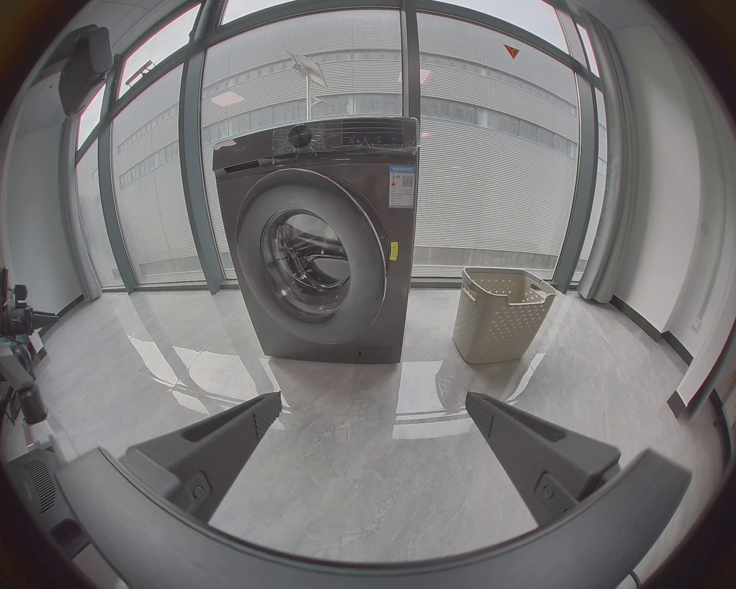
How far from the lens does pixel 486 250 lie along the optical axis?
1322 millimetres

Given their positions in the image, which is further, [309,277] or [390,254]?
[309,277]

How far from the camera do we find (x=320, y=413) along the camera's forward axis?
592 millimetres

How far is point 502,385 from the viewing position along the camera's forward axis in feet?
2.141

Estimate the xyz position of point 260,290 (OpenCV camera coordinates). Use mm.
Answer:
(-364, -9, 617)

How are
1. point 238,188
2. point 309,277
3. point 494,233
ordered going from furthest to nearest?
point 494,233
point 309,277
point 238,188

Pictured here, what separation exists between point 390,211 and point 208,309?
1.368m

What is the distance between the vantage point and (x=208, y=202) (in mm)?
1139

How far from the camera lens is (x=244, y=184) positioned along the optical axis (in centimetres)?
46.1

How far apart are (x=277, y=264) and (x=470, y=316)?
72.4 centimetres

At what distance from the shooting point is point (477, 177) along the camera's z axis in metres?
1.054

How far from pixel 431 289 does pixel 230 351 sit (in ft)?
4.243

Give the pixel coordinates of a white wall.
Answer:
(673, 231)

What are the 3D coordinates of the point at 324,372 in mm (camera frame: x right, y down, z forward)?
(-180, 319, 756)

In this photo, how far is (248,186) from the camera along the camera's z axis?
0.464m

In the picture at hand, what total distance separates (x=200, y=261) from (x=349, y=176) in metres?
1.433

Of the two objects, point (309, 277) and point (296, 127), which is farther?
point (309, 277)

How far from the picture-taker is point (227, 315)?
107.8 cm
